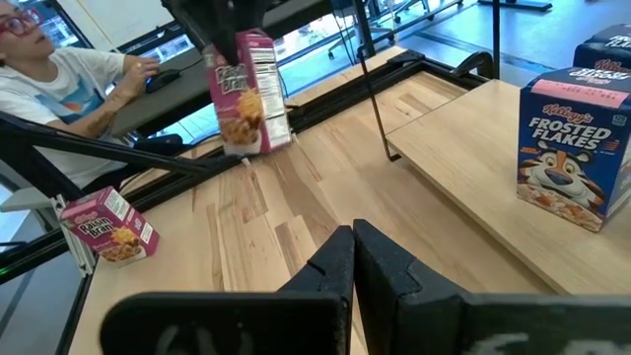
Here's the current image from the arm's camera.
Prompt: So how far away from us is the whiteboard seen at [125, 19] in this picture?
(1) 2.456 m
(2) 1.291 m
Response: 1

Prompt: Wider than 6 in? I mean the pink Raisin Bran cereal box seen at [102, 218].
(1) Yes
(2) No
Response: 2

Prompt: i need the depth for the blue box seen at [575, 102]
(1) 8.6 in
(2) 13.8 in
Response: 1

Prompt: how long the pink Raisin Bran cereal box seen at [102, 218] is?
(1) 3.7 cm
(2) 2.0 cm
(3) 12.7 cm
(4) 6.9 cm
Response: 3

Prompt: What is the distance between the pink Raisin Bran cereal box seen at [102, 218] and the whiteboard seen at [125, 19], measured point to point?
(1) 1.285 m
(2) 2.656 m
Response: 2

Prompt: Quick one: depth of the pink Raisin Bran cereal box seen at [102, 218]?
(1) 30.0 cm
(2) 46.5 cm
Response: 2

